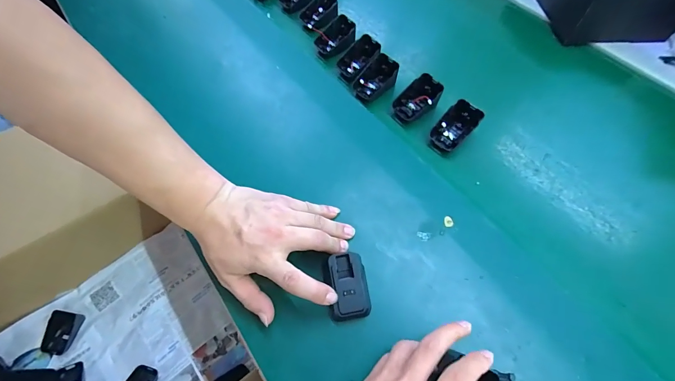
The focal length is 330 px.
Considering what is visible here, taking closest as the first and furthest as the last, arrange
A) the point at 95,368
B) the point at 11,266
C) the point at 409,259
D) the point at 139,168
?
the point at 139,168, the point at 409,259, the point at 11,266, the point at 95,368

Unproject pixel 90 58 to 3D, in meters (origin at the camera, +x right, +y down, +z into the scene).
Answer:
(-0.196, -0.104, 0.260)

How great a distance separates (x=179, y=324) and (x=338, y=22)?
59.2 cm

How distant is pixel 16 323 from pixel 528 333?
2.633ft

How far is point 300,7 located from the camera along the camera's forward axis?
23.48 inches

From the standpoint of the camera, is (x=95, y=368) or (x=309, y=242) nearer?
(x=309, y=242)

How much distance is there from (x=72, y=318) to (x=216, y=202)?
1.595 feet

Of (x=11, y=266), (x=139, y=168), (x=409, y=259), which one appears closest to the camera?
(x=139, y=168)

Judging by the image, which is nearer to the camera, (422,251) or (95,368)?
(422,251)

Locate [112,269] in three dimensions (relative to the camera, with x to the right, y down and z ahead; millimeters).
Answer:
(-431, 150, 626)

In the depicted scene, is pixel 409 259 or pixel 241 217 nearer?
pixel 241 217

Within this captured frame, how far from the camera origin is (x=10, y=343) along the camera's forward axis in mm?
562

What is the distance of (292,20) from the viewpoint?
1.966 ft

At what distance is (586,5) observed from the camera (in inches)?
20.20

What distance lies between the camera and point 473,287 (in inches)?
13.84

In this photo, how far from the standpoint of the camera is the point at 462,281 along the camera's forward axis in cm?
35.5

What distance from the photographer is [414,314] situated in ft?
1.11

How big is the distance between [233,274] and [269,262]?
4.2 cm

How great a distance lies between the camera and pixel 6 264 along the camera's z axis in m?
0.50

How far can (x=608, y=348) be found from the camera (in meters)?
0.32

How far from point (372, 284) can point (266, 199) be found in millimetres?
147

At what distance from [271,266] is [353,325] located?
0.11m

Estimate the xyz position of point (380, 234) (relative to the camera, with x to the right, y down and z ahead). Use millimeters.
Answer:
(51, 52, 388)
